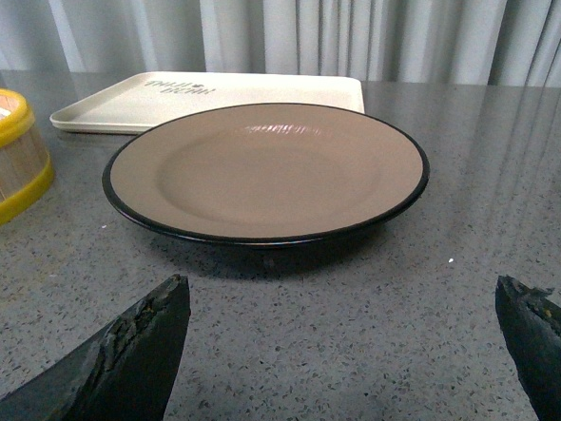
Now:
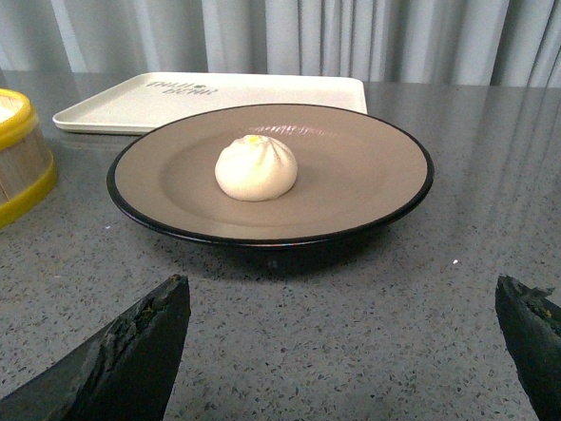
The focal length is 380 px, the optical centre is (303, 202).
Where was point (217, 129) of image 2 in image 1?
[213, 128]
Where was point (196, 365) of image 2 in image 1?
[190, 364]
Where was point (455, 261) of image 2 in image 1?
[451, 260]
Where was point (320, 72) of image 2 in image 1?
[319, 72]
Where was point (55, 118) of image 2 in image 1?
[52, 117]
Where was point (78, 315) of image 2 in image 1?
[73, 314]
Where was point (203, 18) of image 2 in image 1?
[200, 18]
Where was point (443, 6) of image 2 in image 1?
[441, 5]
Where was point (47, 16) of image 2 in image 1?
[44, 16]
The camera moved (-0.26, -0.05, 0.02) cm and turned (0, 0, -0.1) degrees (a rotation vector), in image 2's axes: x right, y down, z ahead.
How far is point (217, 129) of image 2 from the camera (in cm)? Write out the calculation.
In image 1: (213, 128)
Lens distortion: small
With the camera's turn undone = (213, 128) rotated by (0, 0, 0.1) degrees = (213, 128)
Shift in x = 213 - 217 = -4 px, too small to triangulate
Depth by eye ~ 33.9 cm
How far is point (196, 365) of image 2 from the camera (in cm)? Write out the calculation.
In image 1: (190, 364)
Lens distortion: small
With the camera's turn undone = (190, 364) rotated by (0, 0, 0.1) degrees = (190, 364)
Shift in x = 190 - 196 = -6 px, too small to triangulate
Depth by eye ~ 18.0 cm
